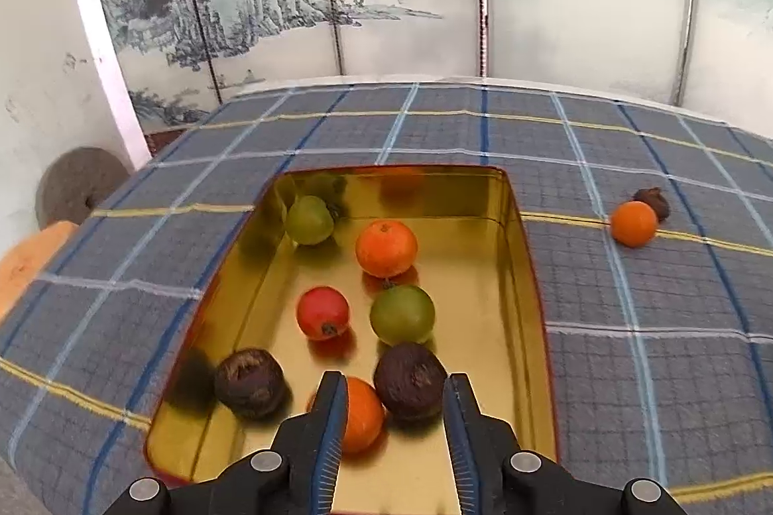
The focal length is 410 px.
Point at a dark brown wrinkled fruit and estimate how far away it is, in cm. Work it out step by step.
Position in the image: (410, 378)
Edge pixels: (387, 348), (434, 415)
Size in pixels = √((434 - 387)² + (415 - 348)²) = 82 px
True size ≈ 4.1 cm
Distance from the camera = focal length × true size / size in pixels = 410 × 4.1 / 82 = 20.5 cm
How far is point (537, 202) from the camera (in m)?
0.332
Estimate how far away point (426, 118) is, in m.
0.476
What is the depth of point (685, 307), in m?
0.235
